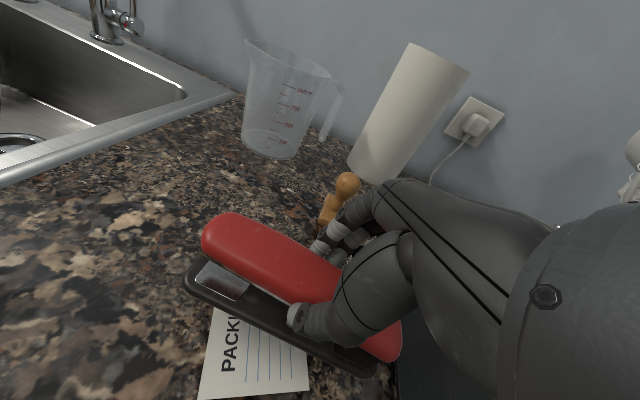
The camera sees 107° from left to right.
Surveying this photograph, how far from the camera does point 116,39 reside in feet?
1.608

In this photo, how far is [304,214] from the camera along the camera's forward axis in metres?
0.328

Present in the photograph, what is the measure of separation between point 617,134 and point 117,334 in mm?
837

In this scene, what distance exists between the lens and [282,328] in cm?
16.0

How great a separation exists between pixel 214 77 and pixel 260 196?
0.424 meters

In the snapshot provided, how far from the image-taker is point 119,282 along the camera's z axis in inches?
7.23

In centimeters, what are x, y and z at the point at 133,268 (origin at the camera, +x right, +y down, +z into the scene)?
(-15.2, 5.6, 19.5)

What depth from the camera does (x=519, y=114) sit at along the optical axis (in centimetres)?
49.9

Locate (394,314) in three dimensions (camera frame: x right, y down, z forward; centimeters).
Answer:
(2.4, 3.6, 7.6)

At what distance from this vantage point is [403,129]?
40.8 cm

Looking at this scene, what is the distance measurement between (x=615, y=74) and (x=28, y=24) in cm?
110.0

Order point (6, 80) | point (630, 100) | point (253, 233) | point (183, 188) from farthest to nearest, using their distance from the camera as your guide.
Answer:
point (6, 80) > point (630, 100) > point (183, 188) > point (253, 233)

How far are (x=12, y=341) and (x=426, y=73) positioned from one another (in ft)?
1.605

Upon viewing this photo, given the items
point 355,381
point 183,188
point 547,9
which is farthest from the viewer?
point 547,9

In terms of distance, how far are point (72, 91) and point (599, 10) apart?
1001 mm

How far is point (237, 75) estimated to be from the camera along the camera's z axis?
56.4 cm

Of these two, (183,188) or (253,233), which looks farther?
(183,188)

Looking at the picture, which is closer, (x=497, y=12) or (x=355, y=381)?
(x=355, y=381)

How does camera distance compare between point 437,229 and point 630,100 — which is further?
point 630,100

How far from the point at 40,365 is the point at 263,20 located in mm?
588

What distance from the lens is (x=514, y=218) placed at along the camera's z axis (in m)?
0.058

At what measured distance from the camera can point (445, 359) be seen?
223 mm

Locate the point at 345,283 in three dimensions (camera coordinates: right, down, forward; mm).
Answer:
(9, 29, 84)
